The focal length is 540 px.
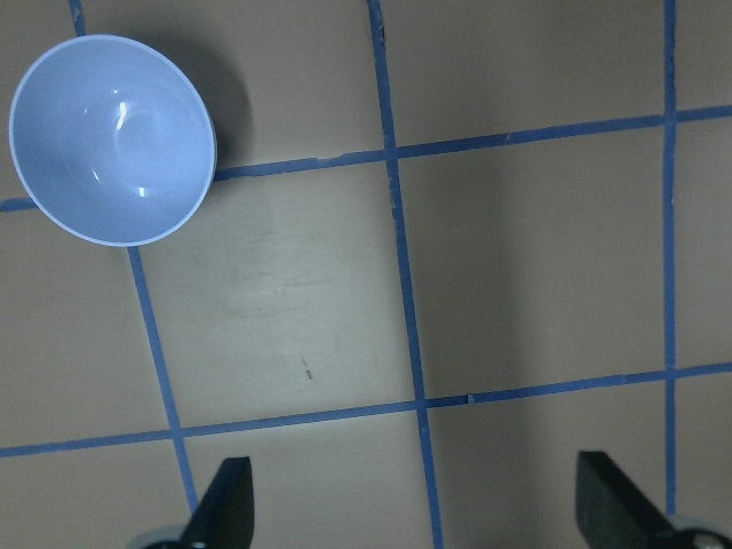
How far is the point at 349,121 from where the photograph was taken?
45.7cm

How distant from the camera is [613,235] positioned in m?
0.487

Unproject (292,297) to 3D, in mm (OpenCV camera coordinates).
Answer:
(-78, 24, 503)

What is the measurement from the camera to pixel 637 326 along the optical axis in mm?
514

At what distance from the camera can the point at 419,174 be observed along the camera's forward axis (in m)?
0.471

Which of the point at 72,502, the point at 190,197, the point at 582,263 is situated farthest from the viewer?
the point at 72,502

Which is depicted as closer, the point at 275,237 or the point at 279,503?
the point at 275,237

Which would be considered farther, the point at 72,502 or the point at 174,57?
the point at 72,502

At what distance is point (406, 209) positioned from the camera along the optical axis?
1.575 feet

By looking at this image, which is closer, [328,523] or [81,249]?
[81,249]

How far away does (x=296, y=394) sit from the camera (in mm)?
532

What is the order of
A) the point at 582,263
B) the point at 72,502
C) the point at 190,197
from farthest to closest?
1. the point at 72,502
2. the point at 582,263
3. the point at 190,197

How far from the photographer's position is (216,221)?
48.2 cm

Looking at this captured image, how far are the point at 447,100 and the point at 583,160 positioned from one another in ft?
0.431

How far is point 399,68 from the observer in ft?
1.459

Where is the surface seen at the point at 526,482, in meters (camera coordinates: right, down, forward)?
(0.160, 0.221, 0.565)

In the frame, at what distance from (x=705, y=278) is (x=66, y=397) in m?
0.624

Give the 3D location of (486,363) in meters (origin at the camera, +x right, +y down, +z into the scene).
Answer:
(0.109, 0.088, 0.524)

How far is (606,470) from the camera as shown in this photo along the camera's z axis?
0.423 feet

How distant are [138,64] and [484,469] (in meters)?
0.497

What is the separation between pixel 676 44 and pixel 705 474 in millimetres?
432

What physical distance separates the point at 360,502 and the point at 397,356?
0.175 meters

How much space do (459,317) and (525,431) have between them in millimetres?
146
